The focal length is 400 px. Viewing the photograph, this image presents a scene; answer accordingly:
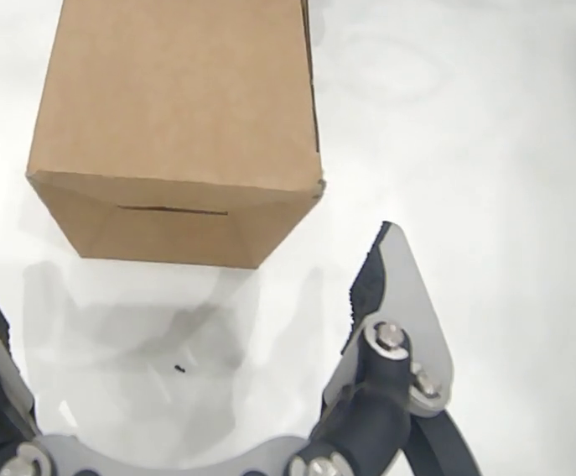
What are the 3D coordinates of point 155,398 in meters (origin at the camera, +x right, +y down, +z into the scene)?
(-0.051, 0.064, 0.155)

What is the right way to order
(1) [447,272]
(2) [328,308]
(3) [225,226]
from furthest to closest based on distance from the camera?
(1) [447,272] → (2) [328,308] → (3) [225,226]

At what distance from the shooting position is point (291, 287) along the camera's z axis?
18.9cm

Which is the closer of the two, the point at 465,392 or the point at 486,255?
the point at 465,392

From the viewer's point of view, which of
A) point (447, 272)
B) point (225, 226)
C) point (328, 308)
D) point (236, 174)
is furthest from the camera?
point (447, 272)

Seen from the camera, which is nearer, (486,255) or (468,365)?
(468,365)

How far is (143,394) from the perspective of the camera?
15.4 centimetres

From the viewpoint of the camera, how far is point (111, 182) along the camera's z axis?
10.1 centimetres

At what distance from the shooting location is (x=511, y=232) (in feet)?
0.775

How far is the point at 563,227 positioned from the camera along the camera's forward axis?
0.815ft

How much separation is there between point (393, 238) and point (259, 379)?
0.284 ft

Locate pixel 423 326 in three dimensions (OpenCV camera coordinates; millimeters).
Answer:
(30, 20, 101)

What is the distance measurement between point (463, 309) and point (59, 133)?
19.1 centimetres

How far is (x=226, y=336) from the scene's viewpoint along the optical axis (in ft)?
0.566

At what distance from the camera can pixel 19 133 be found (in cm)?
17.1

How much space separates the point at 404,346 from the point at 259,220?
0.057m

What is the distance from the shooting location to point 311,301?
19.0cm

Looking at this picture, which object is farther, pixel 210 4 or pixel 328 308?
pixel 328 308

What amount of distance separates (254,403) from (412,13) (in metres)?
0.258

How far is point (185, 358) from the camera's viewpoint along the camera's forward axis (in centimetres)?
16.4

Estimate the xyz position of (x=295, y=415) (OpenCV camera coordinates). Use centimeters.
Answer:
(0.3, 7.1, 17.1)

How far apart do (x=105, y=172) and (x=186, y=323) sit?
0.294ft
